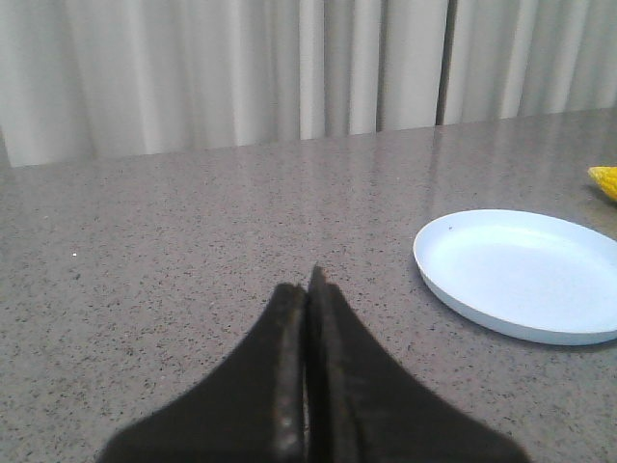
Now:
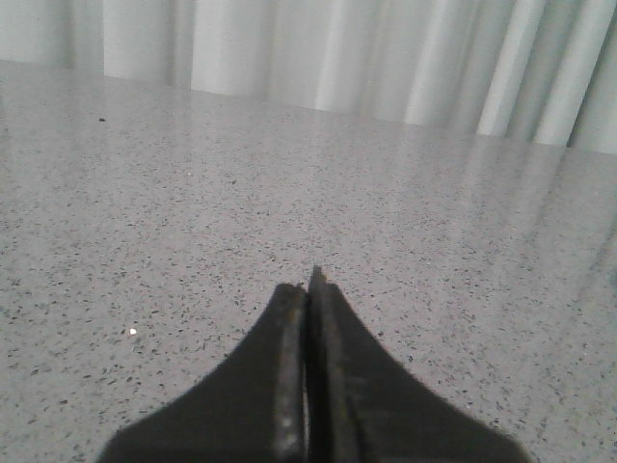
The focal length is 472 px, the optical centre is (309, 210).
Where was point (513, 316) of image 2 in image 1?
hidden
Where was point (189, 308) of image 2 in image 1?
[61, 436]
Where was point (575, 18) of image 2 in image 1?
[352, 24]
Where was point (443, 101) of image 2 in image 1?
[265, 118]
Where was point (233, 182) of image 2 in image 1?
[78, 276]
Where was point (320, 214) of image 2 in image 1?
[168, 285]
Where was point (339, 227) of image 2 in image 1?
[188, 292]
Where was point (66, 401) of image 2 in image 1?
out of view
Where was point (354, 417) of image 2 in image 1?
on the gripper
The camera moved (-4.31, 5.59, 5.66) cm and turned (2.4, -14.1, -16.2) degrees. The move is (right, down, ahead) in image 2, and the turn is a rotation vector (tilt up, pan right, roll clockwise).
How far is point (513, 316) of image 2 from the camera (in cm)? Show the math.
In image 1: hidden, so can't triangulate
Estimated depth ≈ 27.6 cm
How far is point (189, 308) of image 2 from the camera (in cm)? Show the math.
In image 1: (61, 436)
Lens distortion: small
Corrected for the turn = (61, 436) rotated by (-2.4, 14.1, 16.2) degrees = (141, 379)
Disparity in y = 379 − 308 = 71 px
Pixels from centre = 379 − 210 = 169 px
Depth = (focal length × move down − pixels from centre × move ahead) / disparity = (472 × 5.59 − 169 × 5.66) / 71 = (2638.48 − 956.54) / 71 = 1681.94 / 71 = 23.7 cm
